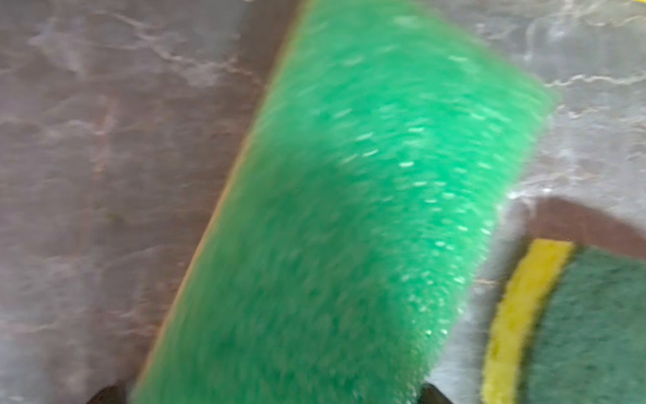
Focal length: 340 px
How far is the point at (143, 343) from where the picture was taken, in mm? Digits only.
91
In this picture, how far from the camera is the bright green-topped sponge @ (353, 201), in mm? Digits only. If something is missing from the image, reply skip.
89
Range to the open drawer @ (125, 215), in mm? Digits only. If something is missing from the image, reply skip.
skip
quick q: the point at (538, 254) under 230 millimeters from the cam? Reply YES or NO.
YES
